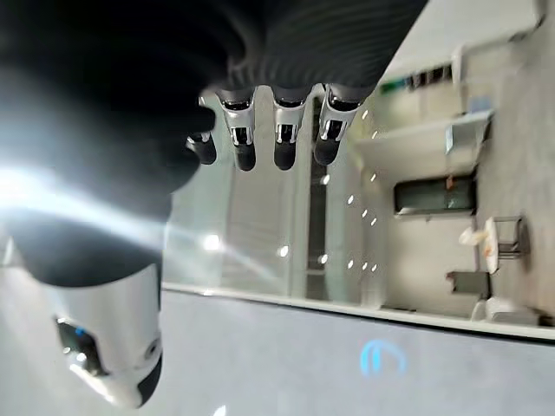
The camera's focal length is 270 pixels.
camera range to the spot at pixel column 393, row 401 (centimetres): 37.8
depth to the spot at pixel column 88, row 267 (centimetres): 7.0
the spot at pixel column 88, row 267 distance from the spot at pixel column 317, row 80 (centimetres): 9.0
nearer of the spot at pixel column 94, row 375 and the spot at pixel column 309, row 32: spot at pixel column 309, row 32
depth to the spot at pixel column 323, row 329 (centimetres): 45.2
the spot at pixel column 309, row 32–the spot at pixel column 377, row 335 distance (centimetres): 43.4
